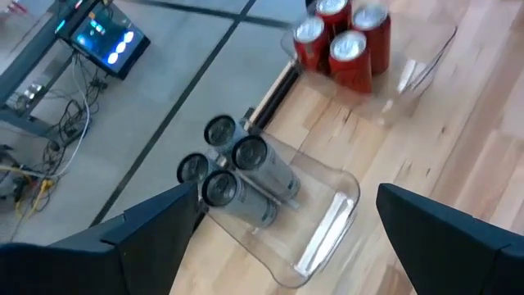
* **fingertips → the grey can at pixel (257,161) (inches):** 9.7
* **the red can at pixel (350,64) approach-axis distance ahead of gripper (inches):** 13.5
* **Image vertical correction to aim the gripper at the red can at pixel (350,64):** up
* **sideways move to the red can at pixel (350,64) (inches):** 4.9 to the right
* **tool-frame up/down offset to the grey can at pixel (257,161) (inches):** 3.1 down
